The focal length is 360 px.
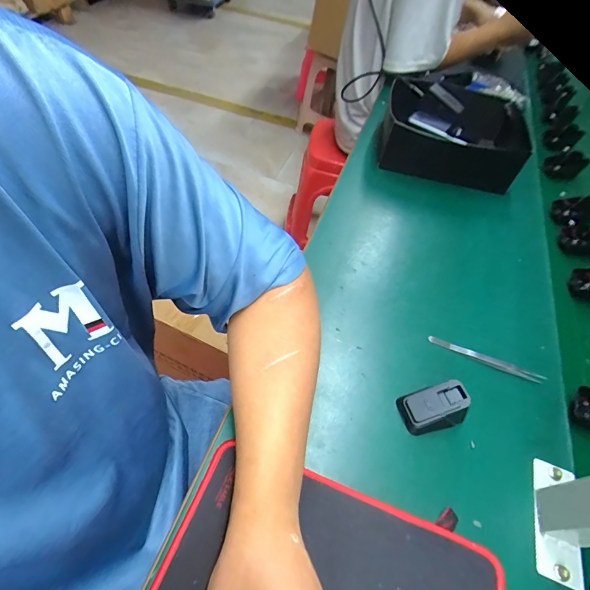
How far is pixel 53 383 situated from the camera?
228 millimetres

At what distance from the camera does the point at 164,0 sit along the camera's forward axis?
2141 millimetres

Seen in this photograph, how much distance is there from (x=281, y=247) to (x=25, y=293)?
208 mm

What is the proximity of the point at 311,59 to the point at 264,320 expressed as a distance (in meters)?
1.639

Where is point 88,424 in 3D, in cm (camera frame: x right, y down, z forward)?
(-15.0, 9.4, 26.3)

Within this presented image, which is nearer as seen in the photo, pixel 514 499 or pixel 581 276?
pixel 514 499

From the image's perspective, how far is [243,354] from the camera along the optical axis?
33.4 centimetres

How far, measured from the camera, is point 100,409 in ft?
0.879

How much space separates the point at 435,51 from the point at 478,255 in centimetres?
41.5

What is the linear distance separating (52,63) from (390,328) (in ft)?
1.294

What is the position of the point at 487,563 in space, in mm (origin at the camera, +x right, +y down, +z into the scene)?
(163, 228, 306)

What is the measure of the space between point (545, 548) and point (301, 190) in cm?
111.2

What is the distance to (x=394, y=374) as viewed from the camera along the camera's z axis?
415mm

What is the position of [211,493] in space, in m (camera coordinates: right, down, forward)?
(-0.075, 0.179, 0.325)

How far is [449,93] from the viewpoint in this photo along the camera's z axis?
645 mm

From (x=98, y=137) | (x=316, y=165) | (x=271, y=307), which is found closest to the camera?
(x=98, y=137)

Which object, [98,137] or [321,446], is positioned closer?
[98,137]

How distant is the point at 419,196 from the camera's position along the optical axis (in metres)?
0.585

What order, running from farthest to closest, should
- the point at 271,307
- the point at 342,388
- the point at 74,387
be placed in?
the point at 342,388, the point at 271,307, the point at 74,387

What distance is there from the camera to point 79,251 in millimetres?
222

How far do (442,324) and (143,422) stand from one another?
35.5 cm

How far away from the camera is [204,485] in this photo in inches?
13.05

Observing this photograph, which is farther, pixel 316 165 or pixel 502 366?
pixel 316 165
